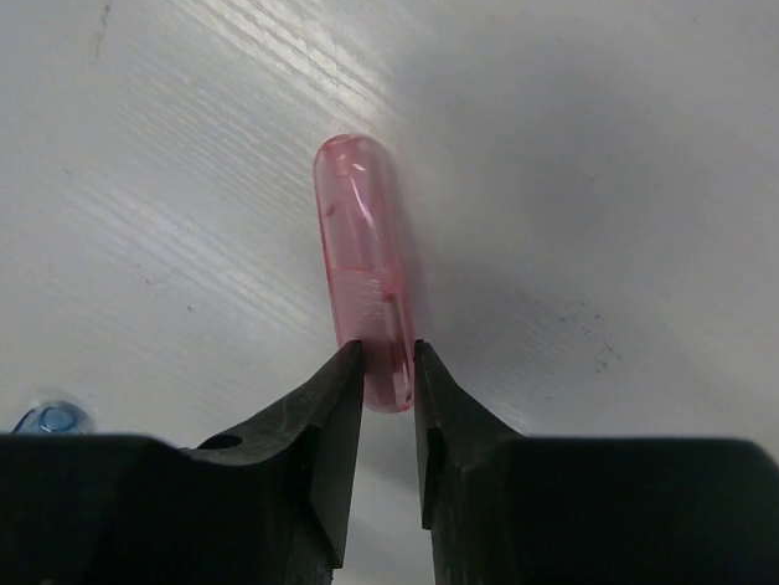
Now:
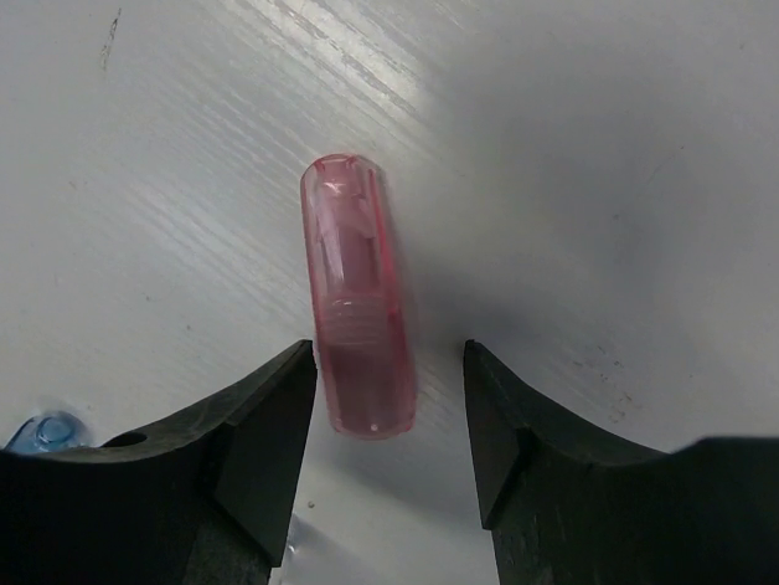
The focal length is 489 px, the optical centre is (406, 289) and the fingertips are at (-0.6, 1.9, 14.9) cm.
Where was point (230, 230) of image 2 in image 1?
[229, 213]
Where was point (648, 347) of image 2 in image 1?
[624, 299]
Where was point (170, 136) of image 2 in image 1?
[166, 120]
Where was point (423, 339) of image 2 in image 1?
[431, 311]
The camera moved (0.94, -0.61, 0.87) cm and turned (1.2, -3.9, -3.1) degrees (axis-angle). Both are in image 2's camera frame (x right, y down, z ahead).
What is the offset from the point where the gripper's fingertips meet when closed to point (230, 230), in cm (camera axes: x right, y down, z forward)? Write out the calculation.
Match in image 1: (229, 213)
Lens distortion: small
With the camera's turn undone = (229, 213) rotated by (-1.2, 3.9, 3.1) degrees = (270, 217)
Shift in x = 270 - 230 = 40 px
Pixels from centre = 270 - 406 = -136 px
Depth = (focal length * move right - pixels from centre * move ahead) / shift = (489 * 0.94 - (-136) * 0.87) / 40 = (459.66 - (-118.32)) / 40 = 577.98 / 40 = 14.4 cm
Right of the camera = (x - centre x) * depth / focal length = (230 - 406) * 14.4 / 489 = -5.2 cm
Down from the camera = (y - centre y) * depth / focal length = (230 - 289) * 14.4 / 489 = -1.7 cm
Offset = (right, down, depth) - fingertips = (-5.2, -1.7, 14.4) - (-0.6, 1.9, 14.9) = (-4.6, -3.6, -0.5) cm
Would the fingertips close on that exact spot? no
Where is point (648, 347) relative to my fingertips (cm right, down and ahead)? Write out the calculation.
Match in image 1: (624, 299)
Lens distortion: small
With the camera's turn undone = (624, 299) rotated by (-1.2, 3.9, 3.1) degrees = (664, 323)
Shift in y = 323 - 347 = -24 px
Pixels from centre = 323 - 289 = 34 px
Depth = (focal length * move down - pixels from centre * move ahead) / shift = (489 * (-0.61) - 34 * 0.87) / (-24) = (-298.29 - 29.58) / (-24) = -327.87 / (-24) = 13.7 cm
Right of the camera = (x - centre x) * depth / focal length = (648 - 406) * 13.7 / 489 = 6.8 cm
Down from the camera = (y - centre y) * depth / focal length = (347 - 289) * 13.7 / 489 = 1.6 cm
Offset = (right, down, depth) - fingertips = (6.8, 1.6, 13.7) - (-0.6, 1.9, 14.9) = (7.4, -0.3, -1.2) cm
Would the fingertips close on that exact spot? no
